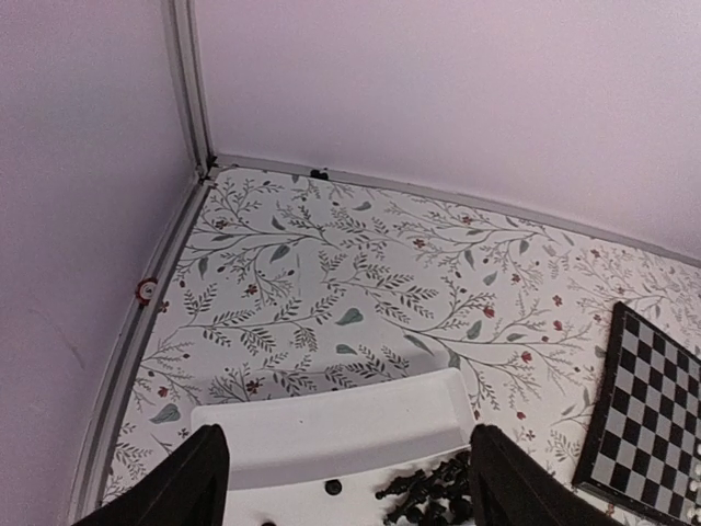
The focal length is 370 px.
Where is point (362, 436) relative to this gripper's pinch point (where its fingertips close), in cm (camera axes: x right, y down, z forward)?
(1.4, 12.5, 24.7)

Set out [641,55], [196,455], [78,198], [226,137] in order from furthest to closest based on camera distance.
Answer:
[226,137]
[641,55]
[78,198]
[196,455]

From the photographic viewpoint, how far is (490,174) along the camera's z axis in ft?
1.722

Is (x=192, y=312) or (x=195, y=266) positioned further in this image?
(x=195, y=266)

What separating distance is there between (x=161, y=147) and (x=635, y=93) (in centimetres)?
64.1

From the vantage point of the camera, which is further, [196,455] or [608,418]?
[608,418]

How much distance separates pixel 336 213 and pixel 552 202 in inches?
13.89

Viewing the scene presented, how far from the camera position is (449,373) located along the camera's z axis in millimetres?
379

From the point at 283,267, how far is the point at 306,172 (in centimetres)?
16.7

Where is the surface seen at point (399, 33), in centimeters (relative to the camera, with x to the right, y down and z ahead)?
(6.0, -25.9, 37.6)

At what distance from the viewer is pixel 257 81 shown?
0.447 m

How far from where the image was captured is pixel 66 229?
28.2 cm

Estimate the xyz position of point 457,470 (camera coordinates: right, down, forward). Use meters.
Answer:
(0.108, 0.209, 0.316)

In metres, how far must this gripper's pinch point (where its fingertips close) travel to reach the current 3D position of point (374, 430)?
0.280

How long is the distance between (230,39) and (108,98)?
176 mm

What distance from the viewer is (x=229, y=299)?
1.336 feet

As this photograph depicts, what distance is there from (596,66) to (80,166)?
0.586m

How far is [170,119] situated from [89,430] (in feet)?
1.304

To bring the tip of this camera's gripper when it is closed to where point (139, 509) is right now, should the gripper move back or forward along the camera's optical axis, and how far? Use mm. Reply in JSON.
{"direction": "back", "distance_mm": 41}

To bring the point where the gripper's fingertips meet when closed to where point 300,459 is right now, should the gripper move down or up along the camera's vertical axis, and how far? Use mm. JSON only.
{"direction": "down", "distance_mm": 141}

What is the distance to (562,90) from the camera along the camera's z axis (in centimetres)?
39.1

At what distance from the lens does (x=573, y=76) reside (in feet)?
1.220

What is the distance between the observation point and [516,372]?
1.297 feet

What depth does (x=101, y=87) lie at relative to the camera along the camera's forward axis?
0.282m

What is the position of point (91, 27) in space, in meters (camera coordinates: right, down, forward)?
(-0.229, -0.206, 0.236)

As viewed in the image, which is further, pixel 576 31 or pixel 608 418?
pixel 608 418

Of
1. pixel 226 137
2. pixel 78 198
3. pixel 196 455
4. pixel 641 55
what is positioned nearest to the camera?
pixel 196 455
